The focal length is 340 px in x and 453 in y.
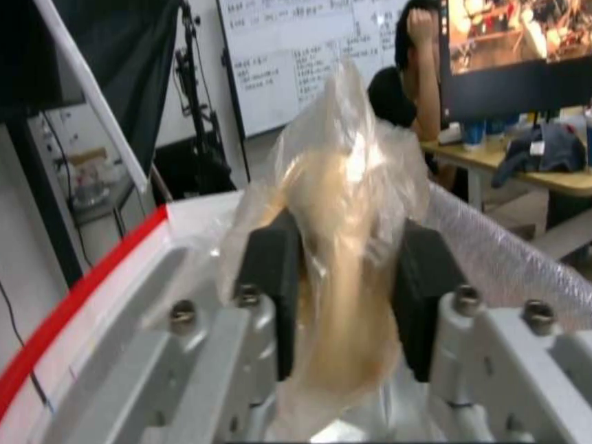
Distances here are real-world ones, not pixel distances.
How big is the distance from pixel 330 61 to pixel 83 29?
177.5cm

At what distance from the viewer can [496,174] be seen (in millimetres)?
971

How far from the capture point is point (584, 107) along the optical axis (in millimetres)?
961

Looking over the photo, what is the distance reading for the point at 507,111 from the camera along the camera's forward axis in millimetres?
1041

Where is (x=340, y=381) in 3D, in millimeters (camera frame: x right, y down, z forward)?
(14, 39, 108)

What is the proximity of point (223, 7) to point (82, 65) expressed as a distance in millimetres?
1435

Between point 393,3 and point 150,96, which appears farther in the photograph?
point 393,3

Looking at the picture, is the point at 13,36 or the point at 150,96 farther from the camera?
the point at 150,96

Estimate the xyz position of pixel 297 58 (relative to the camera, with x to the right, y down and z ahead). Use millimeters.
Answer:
(12, -868, 2337)

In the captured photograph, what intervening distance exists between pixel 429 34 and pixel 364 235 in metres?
1.434

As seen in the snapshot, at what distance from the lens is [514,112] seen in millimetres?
1033

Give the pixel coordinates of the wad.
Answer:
(341, 268)

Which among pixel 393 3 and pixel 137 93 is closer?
pixel 137 93

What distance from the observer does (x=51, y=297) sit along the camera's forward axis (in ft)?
3.432

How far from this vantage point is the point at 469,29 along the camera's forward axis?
1044mm

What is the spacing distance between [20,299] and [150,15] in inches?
28.25

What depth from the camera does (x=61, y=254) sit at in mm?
1107

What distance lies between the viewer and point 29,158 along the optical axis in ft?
3.328
